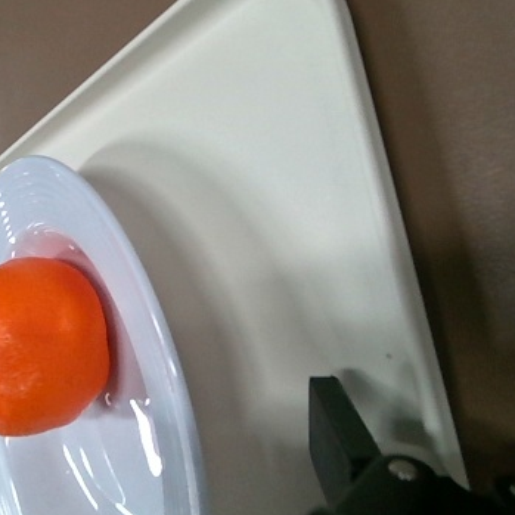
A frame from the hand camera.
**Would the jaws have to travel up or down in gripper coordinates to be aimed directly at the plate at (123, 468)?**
down

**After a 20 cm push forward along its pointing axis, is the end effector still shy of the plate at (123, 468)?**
no

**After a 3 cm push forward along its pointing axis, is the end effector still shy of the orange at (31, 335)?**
yes

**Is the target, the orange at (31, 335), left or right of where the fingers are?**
left

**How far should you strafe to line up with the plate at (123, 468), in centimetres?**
left 1.4 cm

